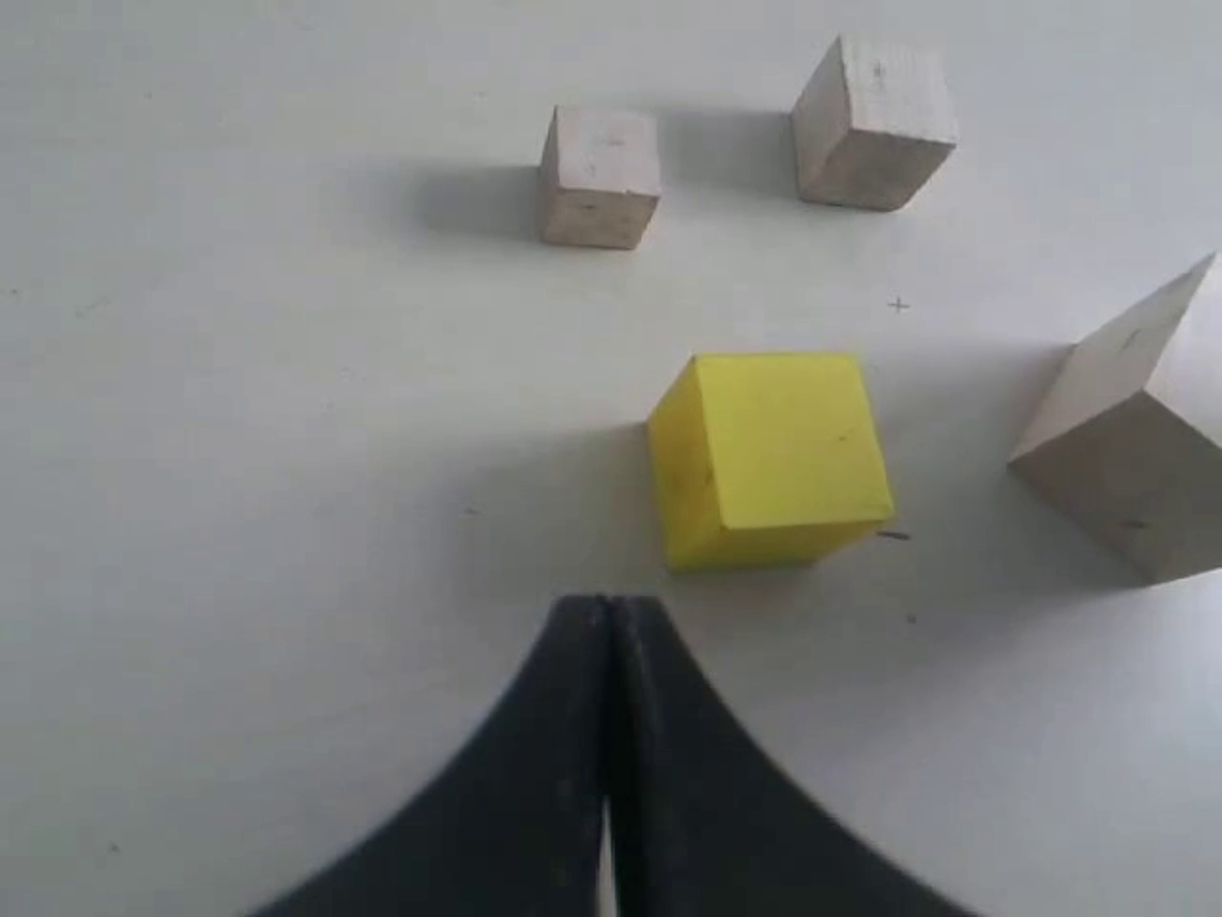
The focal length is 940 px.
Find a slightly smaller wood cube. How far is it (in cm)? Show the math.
Pixel: (600, 172)
Edges: (595, 245), (606, 111)
Size in the image = sqrt((606 - 595)^2 + (245 - 111)^2) = 134 px
Physical size: about 5.1 cm
Distance from the camera = focal length * physical size / size in the image = 940 * 5.1 / 134 = 35.8 cm
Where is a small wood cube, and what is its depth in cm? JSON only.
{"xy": [875, 132], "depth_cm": 37.8}
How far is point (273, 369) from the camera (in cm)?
33.7
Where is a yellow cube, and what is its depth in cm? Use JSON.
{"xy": [770, 472], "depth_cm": 29.6}
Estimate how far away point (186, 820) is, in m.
0.28
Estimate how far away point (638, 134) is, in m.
0.37
